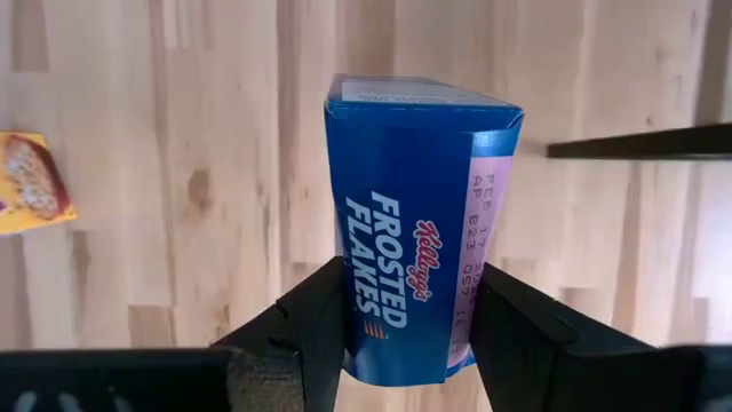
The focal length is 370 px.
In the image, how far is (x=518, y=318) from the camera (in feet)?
0.228

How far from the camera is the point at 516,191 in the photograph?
0.284 m

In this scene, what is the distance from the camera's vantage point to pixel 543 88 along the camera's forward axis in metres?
0.273

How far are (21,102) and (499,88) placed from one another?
0.376m

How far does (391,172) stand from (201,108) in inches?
10.38

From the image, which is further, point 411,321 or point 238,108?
point 238,108

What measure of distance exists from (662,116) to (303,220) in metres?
0.281

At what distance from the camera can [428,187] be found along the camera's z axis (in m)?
0.075

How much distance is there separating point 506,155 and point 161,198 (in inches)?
11.75

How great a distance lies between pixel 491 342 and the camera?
82mm

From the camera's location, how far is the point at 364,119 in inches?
2.86

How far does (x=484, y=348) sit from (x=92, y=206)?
13.35 inches

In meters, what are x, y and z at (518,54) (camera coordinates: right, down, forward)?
(0.106, -0.112, 0.271)

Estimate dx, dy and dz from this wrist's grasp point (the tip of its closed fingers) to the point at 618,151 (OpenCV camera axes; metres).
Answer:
(0.113, -0.046, 0.077)

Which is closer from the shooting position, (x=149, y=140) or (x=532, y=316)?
(x=532, y=316)

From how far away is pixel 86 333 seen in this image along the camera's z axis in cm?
31.9

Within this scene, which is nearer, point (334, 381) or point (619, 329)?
point (334, 381)

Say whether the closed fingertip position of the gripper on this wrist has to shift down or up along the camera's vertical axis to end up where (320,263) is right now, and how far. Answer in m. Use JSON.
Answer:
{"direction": "down", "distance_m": 0.028}

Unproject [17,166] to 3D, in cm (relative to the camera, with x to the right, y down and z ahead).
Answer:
(-25.9, -2.9, 26.7)

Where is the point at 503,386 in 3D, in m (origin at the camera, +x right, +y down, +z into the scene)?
(0.027, 0.037, 0.077)

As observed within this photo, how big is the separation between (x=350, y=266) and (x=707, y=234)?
0.326 metres

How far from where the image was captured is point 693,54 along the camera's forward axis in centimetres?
26.5

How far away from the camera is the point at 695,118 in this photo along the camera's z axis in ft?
0.887

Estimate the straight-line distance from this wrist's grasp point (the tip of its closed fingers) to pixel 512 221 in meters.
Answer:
0.203

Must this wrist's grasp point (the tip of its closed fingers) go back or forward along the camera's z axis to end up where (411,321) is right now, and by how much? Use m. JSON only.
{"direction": "back", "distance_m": 0.024}
